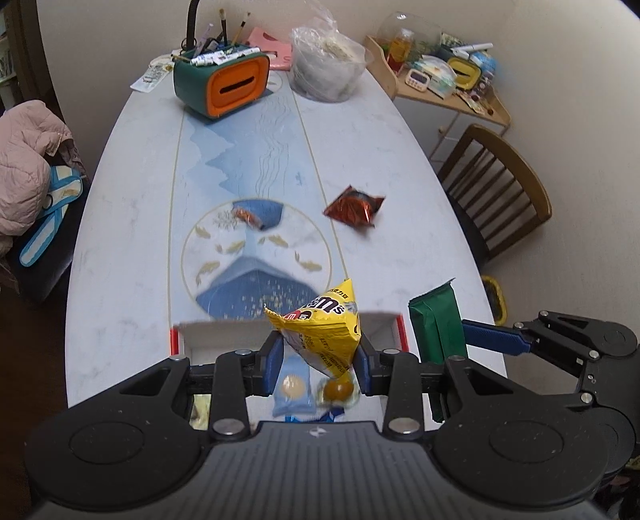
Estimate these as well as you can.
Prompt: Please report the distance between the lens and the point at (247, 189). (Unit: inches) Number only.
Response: 21.5

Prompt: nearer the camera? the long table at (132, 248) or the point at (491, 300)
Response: long table at (132, 248)

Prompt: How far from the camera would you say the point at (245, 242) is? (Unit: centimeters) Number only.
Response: 49.4

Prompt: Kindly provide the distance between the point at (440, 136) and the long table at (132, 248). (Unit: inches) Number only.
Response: 43.1

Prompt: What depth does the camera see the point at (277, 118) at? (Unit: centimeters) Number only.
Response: 66.5

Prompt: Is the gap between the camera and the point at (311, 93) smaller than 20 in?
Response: no

